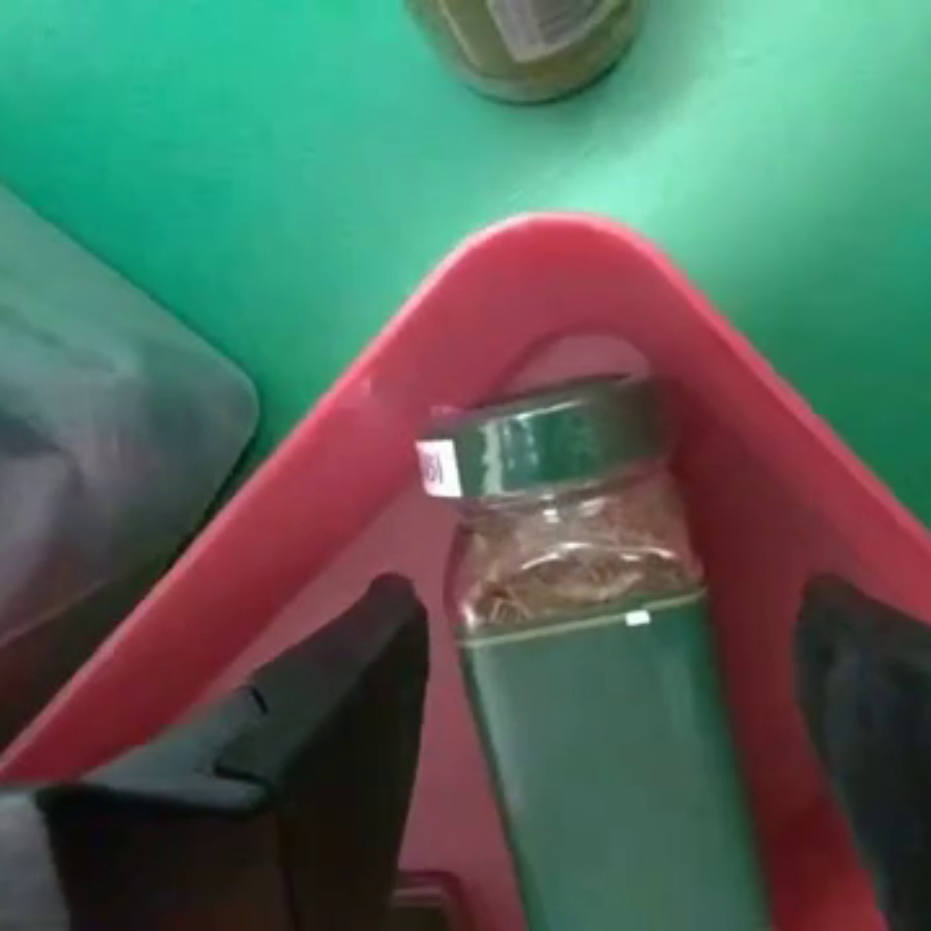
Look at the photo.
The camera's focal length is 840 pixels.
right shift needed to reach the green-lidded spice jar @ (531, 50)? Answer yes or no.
No.
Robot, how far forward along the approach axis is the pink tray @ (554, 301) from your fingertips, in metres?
0.038
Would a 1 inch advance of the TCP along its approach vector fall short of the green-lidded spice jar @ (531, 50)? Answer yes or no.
Yes.
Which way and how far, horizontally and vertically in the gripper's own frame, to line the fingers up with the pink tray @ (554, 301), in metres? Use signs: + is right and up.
-0.006, 0.036
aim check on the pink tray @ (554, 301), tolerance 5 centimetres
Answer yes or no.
Yes.
